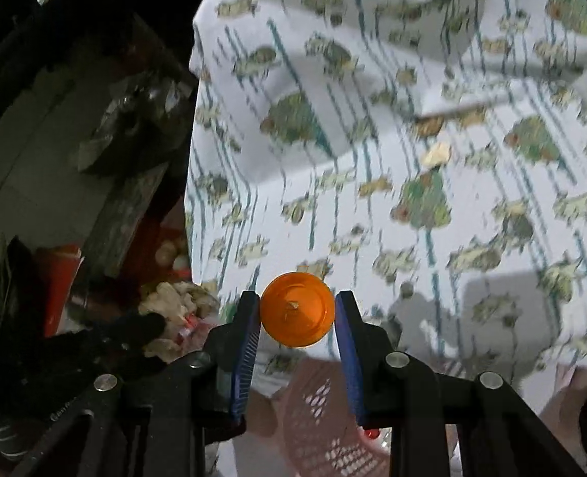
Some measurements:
1. For my depth test, please say which of the spot at pixel (466, 326) and the spot at pixel (365, 459) is the farther object. Tell me briefly.
The spot at pixel (365, 459), by depth.
2. How far are the spot at pixel (466, 326) and the spot at pixel (463, 192) from each other, in inches? Tell me briefly.
Looks like 5.6 inches.
3. the camera and the spot at pixel (112, 380) less than 6 inches apart? Write 1 for yes and 0 for no.
1
4. From this vantage point, how far off is the spot at pixel (525, 92), in inches? Tell me briefly.
Roughly 11.2 inches.
5. how far is the spot at pixel (190, 364) from the spot at pixel (112, 380) in real life
I need it in inches. Tell me briefly.
roughly 0.9 inches
6. Now find how far the spot at pixel (525, 92) is from the spot at pixel (288, 104). I need it in inches. Tell me briefly.
Straight line: 12.1 inches.
